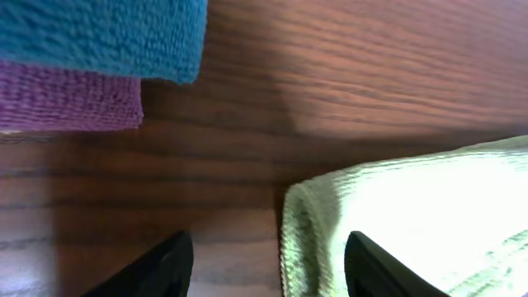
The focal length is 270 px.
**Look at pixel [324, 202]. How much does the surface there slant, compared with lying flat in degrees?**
27

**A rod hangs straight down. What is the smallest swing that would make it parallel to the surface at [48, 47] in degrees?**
31

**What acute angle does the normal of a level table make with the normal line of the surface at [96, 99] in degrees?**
55

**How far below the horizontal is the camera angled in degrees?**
63

